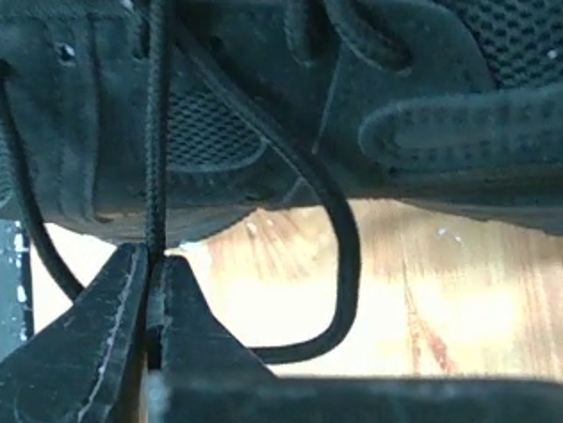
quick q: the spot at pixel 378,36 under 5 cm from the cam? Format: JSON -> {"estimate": false}
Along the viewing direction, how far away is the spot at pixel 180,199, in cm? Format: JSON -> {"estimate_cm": 15.7}
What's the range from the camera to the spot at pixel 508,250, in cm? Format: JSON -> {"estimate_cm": 18.5}
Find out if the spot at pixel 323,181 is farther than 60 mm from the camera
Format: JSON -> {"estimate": true}
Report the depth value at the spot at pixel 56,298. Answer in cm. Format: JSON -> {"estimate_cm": 32.5}
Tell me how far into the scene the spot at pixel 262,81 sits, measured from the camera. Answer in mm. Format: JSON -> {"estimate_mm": 129}
